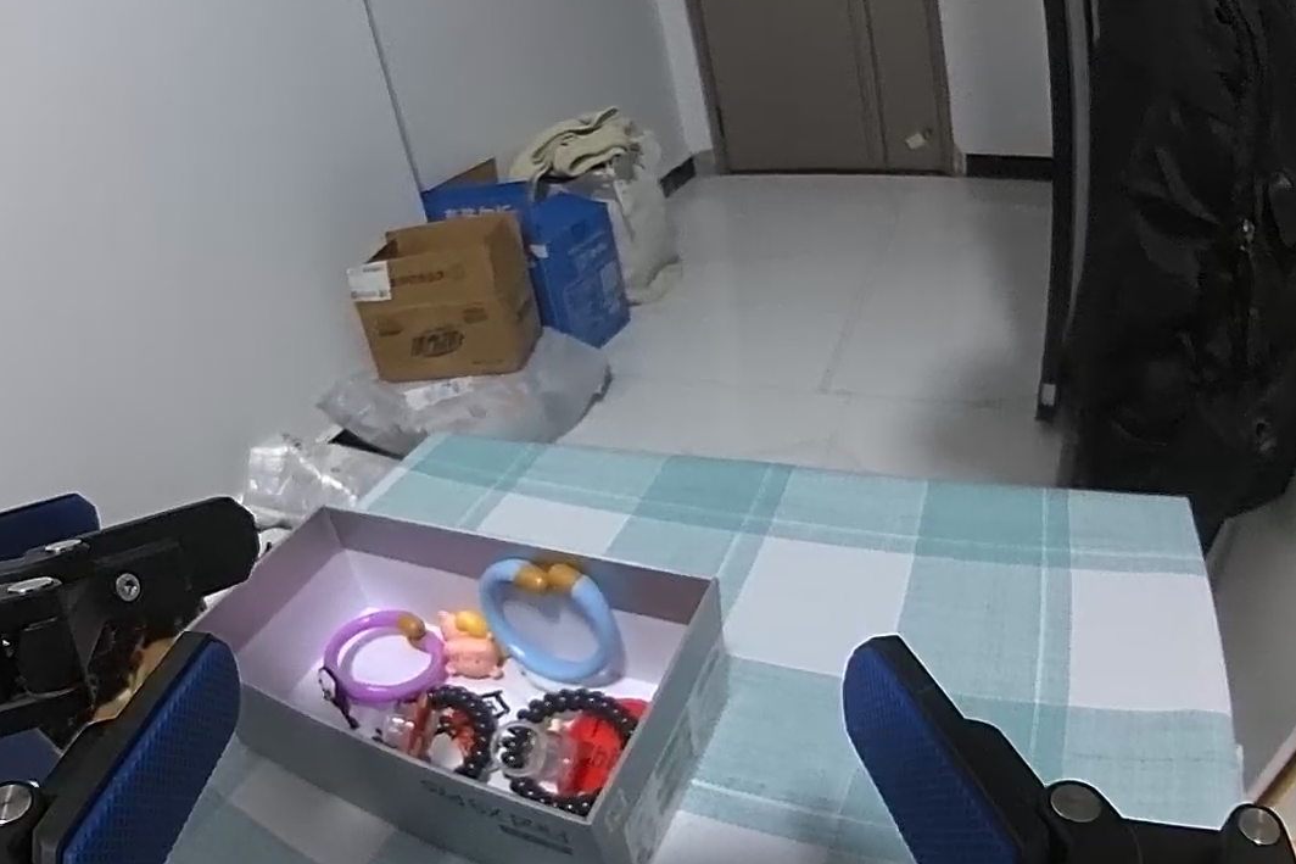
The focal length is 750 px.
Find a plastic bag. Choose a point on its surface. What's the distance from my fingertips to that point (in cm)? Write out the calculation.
Where the fingertips would meet: at (550, 631), depth ~ 12.9 cm
Plastic bag: at (541, 400), depth ~ 120.8 cm
Forward = object depth - fingertip depth = 120.8 - 12.9 = 107.9 cm
Right of the fingertips ~ -0.6 cm
Down from the fingertips ~ -7.6 cm
Distance = sqrt(forward**2 + right**2 + down**2) = sqrt(107.9**2 + (-0.6)**2 + (-7.6)**2) = 108.2 cm
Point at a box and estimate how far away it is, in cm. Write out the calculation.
Position in the image: (447, 301)
Edges: (359, 319), (530, 286)
Size in the image = sqrt((530 - 359)**2 + (319 - 286)**2) = 174 px
Physical size ~ 28.9 cm
Depth = focal length * physical size / size in the image = 750 * 28.9 / 174 = 124.6 cm
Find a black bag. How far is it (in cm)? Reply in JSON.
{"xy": [1144, 373], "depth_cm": 36.6}
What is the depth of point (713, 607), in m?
0.230
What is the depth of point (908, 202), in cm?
192.4
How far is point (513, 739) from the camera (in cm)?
25.4
